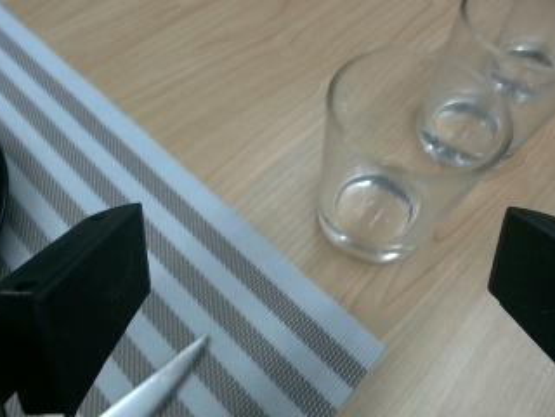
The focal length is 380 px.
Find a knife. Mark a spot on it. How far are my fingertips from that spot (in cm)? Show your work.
Where the fingertips would meet: pixel (316, 233), depth ≈ 11.4 cm
Knife: pixel (158, 383), depth ≈ 16.7 cm
Forward = object depth - fingertip depth = 16.7 - 11.4 = 5.3 cm
Right of the fingertips ≈ -6.6 cm
Down from the fingertips ≈ 7.0 cm
Total distance = √(forward² + right² + down²) = √(5.3² + (-6.6)² + 7.0²) = 11.0 cm
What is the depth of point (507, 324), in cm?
19.0
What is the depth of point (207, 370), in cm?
17.4
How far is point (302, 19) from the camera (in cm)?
31.8
